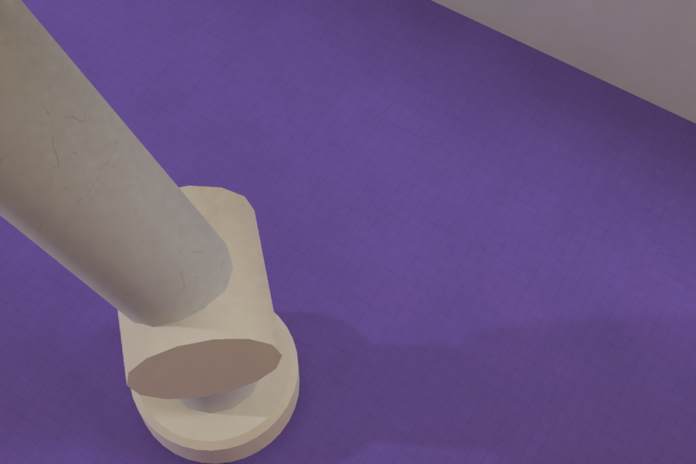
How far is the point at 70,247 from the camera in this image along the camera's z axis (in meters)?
0.400

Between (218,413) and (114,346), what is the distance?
0.305ft

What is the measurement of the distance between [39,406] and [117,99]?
0.709 ft

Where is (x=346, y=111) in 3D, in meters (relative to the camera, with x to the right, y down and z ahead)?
(-0.001, -0.081, 0.729)

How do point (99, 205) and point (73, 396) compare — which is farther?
point (73, 396)

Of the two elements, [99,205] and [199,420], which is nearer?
[99,205]

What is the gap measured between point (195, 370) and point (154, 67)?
30.6 cm

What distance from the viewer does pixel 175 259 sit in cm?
44.1

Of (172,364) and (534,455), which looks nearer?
(172,364)

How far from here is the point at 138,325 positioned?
0.486 meters

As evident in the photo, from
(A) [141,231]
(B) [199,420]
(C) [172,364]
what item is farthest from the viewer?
(B) [199,420]

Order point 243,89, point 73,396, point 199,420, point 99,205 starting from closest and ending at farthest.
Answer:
point 99,205
point 199,420
point 73,396
point 243,89

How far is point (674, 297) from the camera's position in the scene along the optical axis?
26.39 inches

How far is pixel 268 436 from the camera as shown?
60.8 cm

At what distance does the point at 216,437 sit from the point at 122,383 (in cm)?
8.2

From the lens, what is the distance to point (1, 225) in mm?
687

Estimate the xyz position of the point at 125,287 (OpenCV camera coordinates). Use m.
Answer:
(-0.090, 0.022, 0.438)

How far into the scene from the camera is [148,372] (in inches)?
19.35

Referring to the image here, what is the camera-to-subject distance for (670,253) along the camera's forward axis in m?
0.684

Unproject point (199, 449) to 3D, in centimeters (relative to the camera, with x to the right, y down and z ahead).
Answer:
(-8.1, 11.9, 59.2)

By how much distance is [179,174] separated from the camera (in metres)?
0.706

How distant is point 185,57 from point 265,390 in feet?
0.860

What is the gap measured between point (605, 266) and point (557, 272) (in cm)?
3.1
